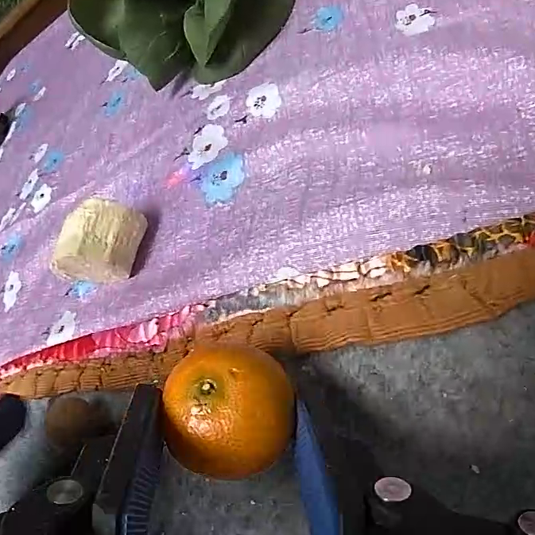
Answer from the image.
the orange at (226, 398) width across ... 3.0 centimetres
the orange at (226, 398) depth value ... 10.5 centimetres
